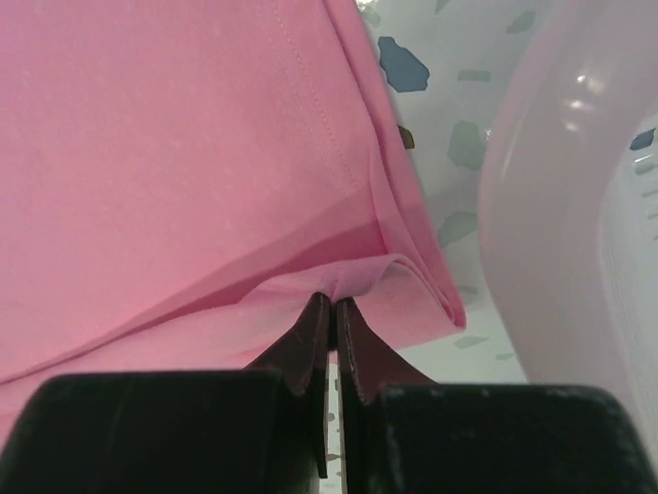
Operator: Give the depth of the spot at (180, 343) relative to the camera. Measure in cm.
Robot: 21.7
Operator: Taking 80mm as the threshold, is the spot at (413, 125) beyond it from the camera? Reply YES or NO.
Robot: YES
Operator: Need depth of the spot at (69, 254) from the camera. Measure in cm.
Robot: 20.6
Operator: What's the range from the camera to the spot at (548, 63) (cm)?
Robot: 13.0
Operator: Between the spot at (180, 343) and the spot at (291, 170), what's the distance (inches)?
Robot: 4.7
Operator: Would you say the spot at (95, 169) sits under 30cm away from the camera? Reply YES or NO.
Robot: YES
